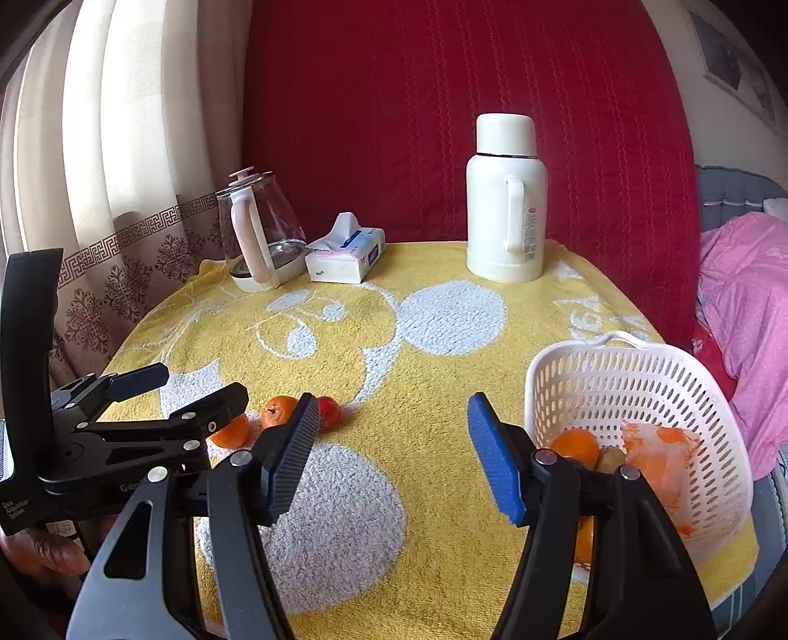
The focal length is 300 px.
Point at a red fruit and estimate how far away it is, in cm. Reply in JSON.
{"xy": [329, 407], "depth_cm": 23.4}
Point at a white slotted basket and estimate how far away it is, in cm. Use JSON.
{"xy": [592, 385], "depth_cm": 18.9}
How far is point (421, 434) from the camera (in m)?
0.225
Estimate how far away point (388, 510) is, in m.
0.174
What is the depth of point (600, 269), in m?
0.783
